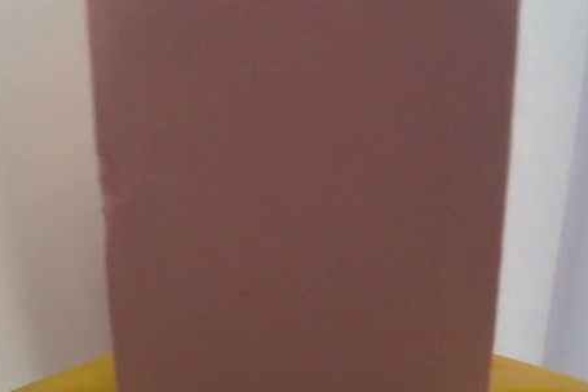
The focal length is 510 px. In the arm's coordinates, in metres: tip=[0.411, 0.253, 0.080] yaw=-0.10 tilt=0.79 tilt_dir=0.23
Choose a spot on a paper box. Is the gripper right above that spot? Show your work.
Paper box: pixel (301, 151)
Where the gripper would land: (140, 252)
Error right in the image ≈ -0.023 m (measured parallel to the ground, though from here the point appears right of the landing spot)
Error up in the image ≈ 0.046 m
Image right, in the arm's axes = (cos(yaw), sin(yaw)) = (cos(-0.10), sin(-0.10)) = (0.995, -0.100)
Image up, in the arm's axes = (-sin(yaw), cos(yaw)) = (0.100, 0.995)
Move = error right × image right + error up × image up = -0.023 × (0.995, -0.100) + 0.046 × (0.100, 0.995) = (-0.018, 0.048) m
Target = tip + move = (0.411, 0.253) + (-0.018, 0.048) = (0.393, 0.301) m
Length of the move = √((-0.018)² + 0.048²) = 0.051 m
Lined up (within 0.02 m)? 0.051 ≥ 0.02, so no
